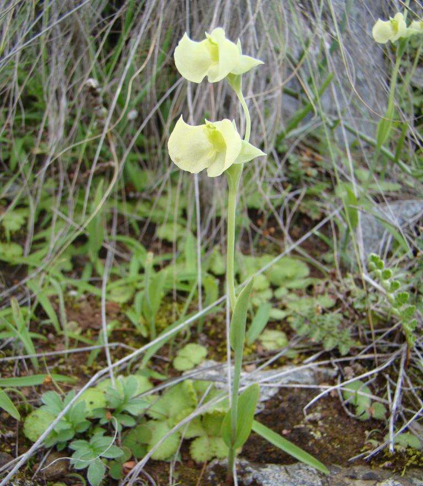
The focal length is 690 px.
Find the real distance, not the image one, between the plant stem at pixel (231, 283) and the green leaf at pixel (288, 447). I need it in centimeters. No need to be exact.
About 9 centimeters

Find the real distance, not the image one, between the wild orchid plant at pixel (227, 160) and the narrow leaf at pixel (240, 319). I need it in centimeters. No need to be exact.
About 7 centimeters

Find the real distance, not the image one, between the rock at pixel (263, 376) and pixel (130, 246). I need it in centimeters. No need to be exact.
About 17 centimeters

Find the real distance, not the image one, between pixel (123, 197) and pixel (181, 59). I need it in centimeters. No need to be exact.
About 26 centimeters

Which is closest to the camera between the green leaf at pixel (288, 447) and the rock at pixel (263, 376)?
The green leaf

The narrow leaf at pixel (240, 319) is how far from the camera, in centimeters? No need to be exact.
About 31 centimeters

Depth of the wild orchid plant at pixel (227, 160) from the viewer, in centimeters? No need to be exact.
About 28 centimeters

